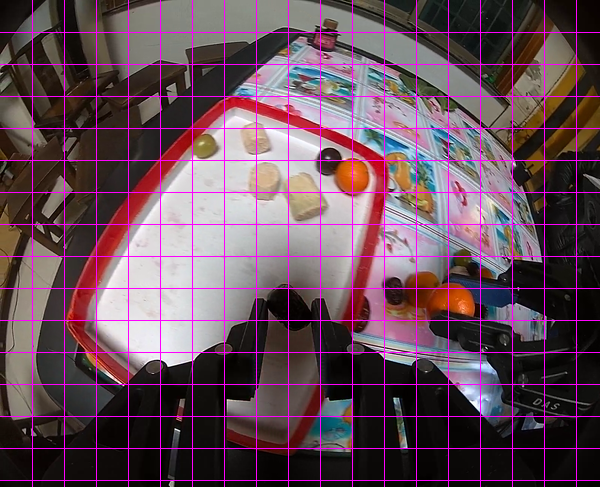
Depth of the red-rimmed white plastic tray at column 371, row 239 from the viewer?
20cm
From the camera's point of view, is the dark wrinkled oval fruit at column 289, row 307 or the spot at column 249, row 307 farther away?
the spot at column 249, row 307
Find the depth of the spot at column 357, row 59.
42cm
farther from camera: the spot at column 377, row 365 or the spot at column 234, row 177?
the spot at column 234, row 177
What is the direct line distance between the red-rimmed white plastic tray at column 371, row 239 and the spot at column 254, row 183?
11cm
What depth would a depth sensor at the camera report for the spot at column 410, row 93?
40cm
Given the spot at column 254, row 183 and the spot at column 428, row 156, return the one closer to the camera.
the spot at column 254, row 183
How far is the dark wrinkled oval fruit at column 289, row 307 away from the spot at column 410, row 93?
56cm
